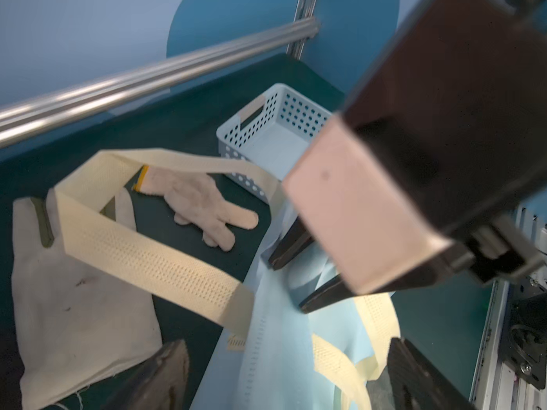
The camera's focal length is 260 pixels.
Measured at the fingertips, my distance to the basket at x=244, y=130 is 421mm.
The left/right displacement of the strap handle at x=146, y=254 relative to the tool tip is 81mm to the left.
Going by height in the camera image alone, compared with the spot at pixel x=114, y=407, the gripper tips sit higher.
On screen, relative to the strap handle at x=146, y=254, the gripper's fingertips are lower.
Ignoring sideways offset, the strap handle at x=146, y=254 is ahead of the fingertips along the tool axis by 56mm.
